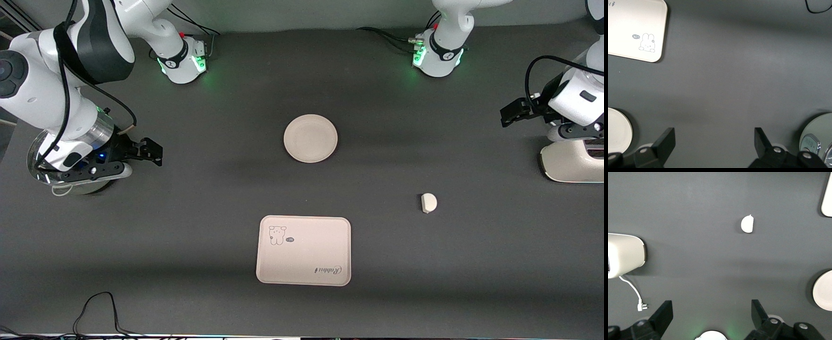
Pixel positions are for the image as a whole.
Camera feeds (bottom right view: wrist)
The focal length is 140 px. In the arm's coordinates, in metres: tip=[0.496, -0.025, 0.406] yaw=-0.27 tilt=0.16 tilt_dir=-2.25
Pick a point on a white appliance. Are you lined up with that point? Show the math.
White appliance: at (623, 254)
Where the gripper would land: (724, 250)
Error right in the image ≈ -0.330 m
Error up in the image ≈ 0.011 m (measured in the arm's xy plane; from this camera angle, the point appears below the landing spot)
Image right, in the arm's axes = (cos(yaw), sin(yaw)) = (cos(-0.27), sin(-0.27)) = (0.964, -0.267)
Image up, in the arm's axes = (-sin(yaw), cos(yaw)) = (0.267, 0.964)
Move = error right × image right + error up × image up = -0.330 × (0.964, -0.267) + 0.011 × (0.267, 0.964) = (-0.315, 0.099) m
Target = tip + move = (0.496, -0.025) + (-0.315, 0.099) = (0.181, 0.074) m
Length of the move = √((-0.315)² + 0.099²) = 0.330 m
Lined up (within 0.02 m)? 0.330 ≥ 0.02, so no
